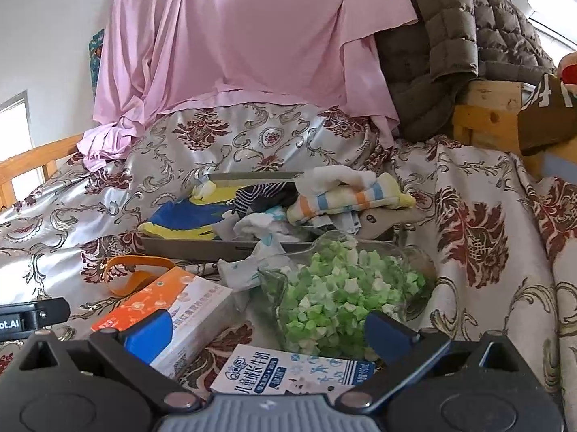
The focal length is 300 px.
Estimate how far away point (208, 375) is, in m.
0.22
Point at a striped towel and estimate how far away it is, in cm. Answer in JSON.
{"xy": [385, 193], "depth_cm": 32.1}
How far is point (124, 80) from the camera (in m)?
0.97
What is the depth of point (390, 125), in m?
0.69
